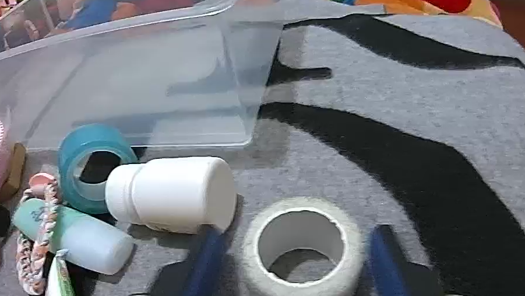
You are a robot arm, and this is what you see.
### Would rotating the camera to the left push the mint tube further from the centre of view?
no

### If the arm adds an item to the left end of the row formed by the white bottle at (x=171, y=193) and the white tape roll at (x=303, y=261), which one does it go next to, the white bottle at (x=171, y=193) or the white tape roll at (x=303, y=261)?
the white bottle

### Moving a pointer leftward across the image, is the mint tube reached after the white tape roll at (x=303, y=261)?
yes

